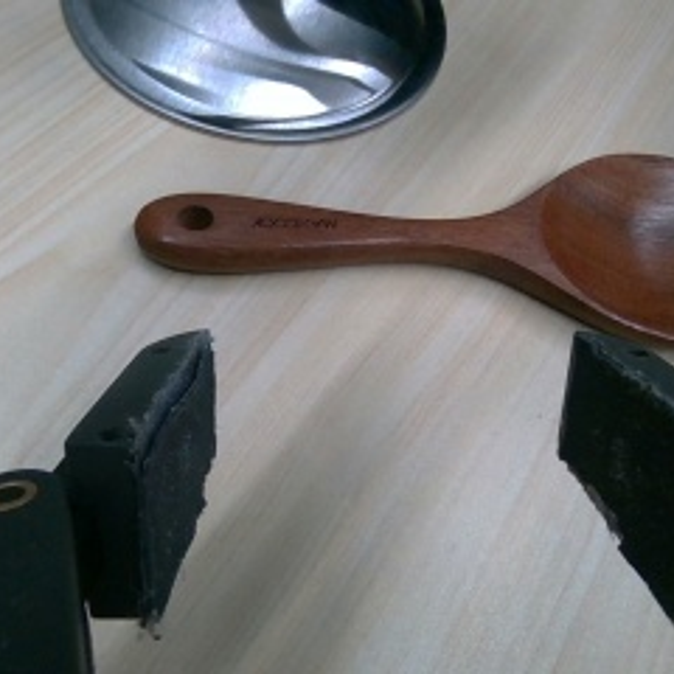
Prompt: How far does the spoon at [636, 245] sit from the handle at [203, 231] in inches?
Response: It comes to 5.7 inches.

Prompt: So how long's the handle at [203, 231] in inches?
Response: About 4.1 inches.

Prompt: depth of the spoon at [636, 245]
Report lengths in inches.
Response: The depth is 8.2 inches.

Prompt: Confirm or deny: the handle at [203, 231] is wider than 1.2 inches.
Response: Nope

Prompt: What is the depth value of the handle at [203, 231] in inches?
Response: 6.9 inches from the camera.

